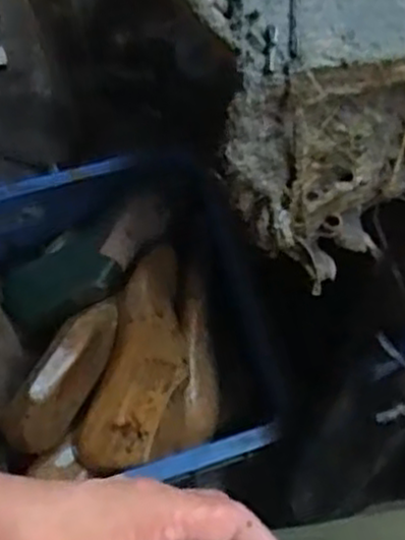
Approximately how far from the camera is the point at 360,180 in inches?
16.67

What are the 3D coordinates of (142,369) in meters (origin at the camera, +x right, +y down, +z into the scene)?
(-0.059, 0.097, 0.781)

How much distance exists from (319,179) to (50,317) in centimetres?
48.4

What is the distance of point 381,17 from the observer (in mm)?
382

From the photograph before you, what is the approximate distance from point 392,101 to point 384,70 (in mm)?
48

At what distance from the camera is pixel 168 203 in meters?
0.875

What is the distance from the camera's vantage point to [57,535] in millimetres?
343

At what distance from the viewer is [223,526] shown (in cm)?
37.5

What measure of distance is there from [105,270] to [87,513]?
0.504 m

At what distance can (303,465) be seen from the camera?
0.746 m

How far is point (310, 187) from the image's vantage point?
1.407 ft

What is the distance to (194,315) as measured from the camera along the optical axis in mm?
851

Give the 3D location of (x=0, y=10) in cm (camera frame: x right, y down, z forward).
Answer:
(-35.9, -46.0, 133.0)

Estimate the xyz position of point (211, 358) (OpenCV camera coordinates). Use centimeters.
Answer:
(0.9, 9.4, 85.4)

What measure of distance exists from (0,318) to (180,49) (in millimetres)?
517

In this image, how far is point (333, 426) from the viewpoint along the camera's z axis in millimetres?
635
